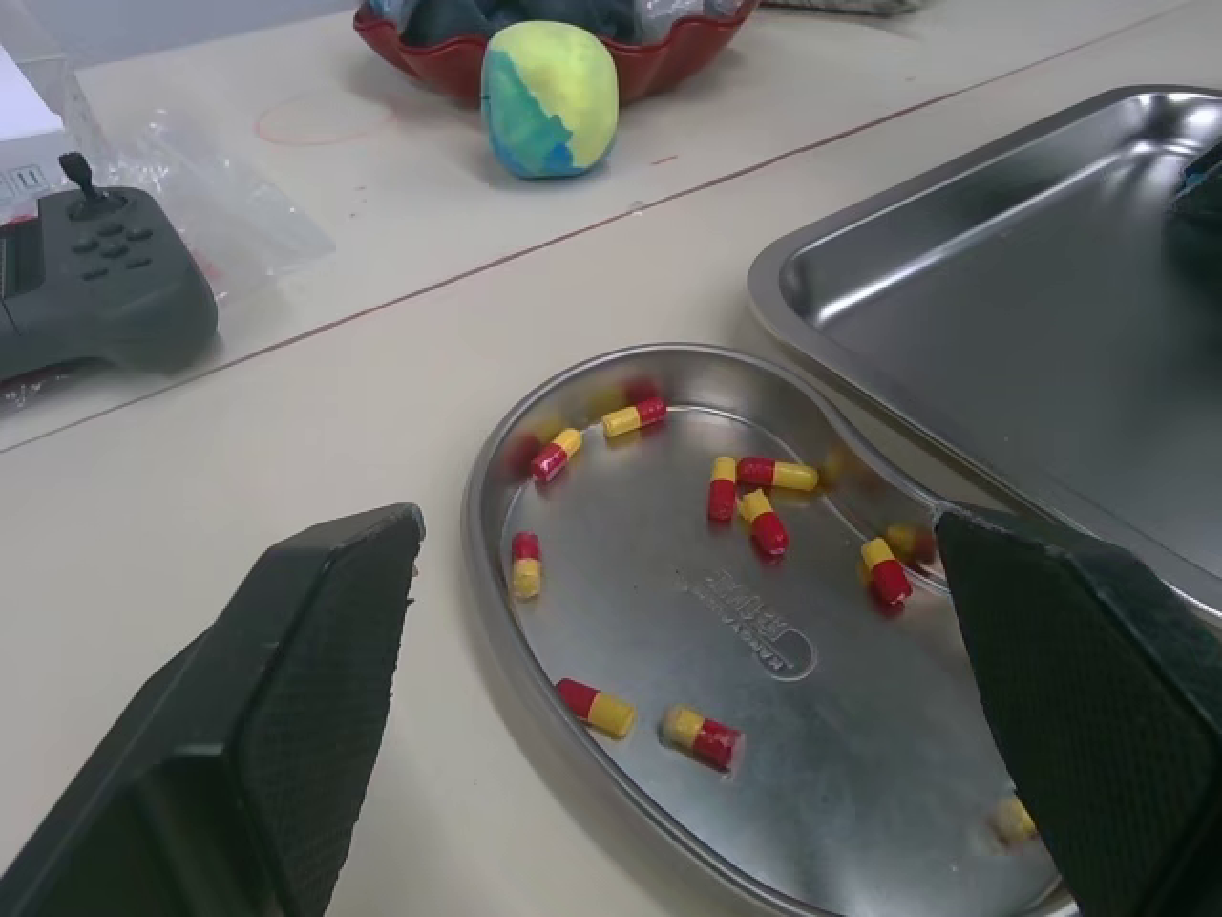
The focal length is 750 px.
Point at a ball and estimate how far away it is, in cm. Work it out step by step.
Pixel: (548, 100)
Edge pixels: (482, 99), (617, 99)
Apparent span = 617 - 482 = 135 px
Physical span ≈ 6.2 cm
Distance = focal length × physical span / apparent span = 750 × 6.2 / 135 = 34.4 cm
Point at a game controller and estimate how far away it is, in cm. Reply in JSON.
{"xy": [100, 277], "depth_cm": 24.2}
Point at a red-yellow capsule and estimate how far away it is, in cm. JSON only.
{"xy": [554, 457], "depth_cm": 22.4}
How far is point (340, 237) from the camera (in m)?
0.34
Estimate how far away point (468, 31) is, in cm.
38.1
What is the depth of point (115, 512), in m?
0.22
